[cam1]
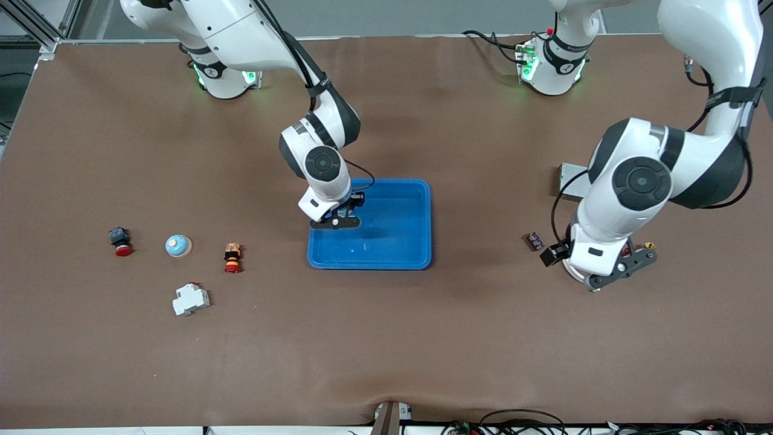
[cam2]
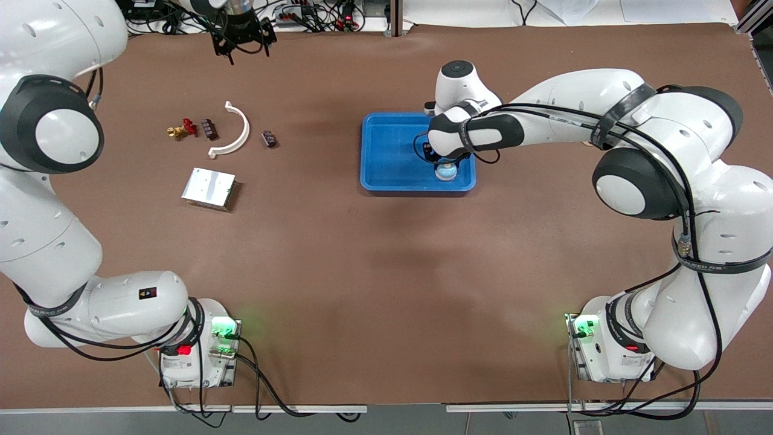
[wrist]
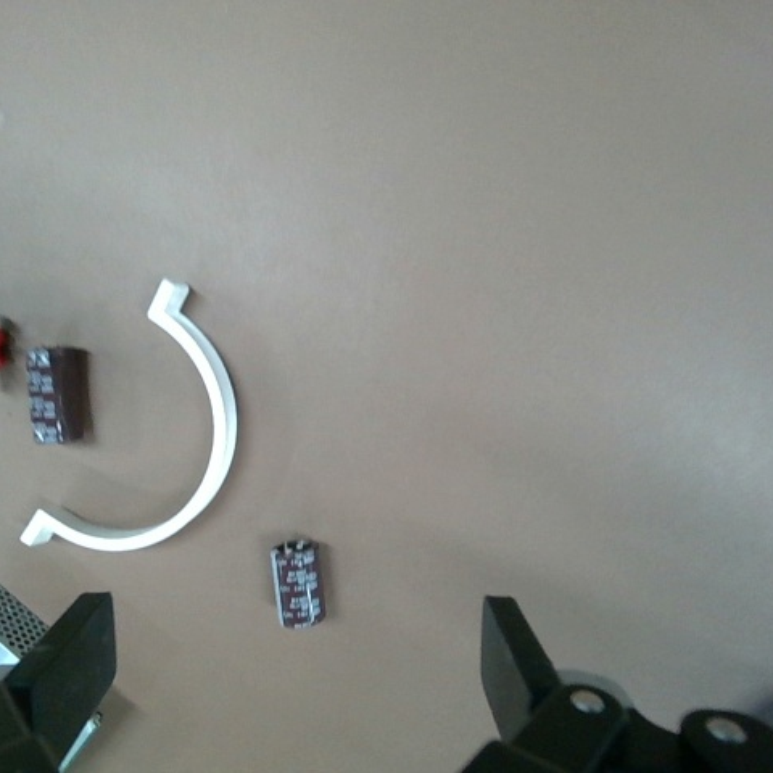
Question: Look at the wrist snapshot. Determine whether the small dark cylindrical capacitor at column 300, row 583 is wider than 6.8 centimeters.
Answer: no

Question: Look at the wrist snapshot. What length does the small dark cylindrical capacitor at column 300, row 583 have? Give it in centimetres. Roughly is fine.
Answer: About 5 centimeters, I think.

